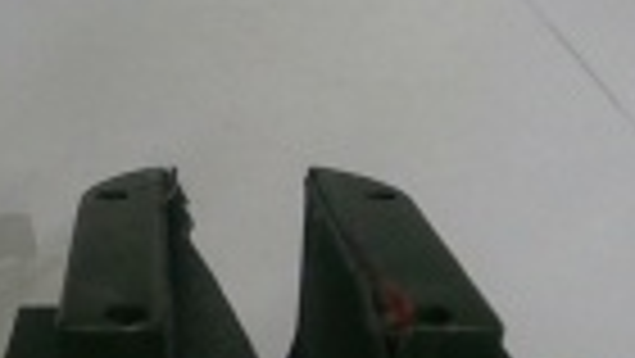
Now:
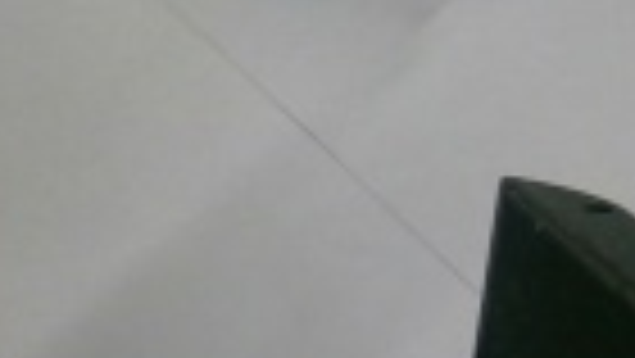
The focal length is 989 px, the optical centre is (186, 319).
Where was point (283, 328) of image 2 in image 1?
[543, 299]
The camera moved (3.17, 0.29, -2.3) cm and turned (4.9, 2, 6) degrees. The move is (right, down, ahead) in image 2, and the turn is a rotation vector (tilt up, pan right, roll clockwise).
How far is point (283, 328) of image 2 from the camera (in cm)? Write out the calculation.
Same point in image 1: (543, 299)
Lens distortion: small
With the camera's turn undone = (543, 299) rotated by (-4.9, -2, -6) degrees = (505, 348)
Shift in x = 505 - 283 = 222 px
Pixels from centre = 505 - 186 = 319 px
Depth = (focal length * move right - pixels from centre * move ahead) / shift = (989 * 3.17 - 319 * (-2.3)) / 222 = (3135.13 - (-733.7)) / 222 = 3868.83 / 222 = 17.4 cm
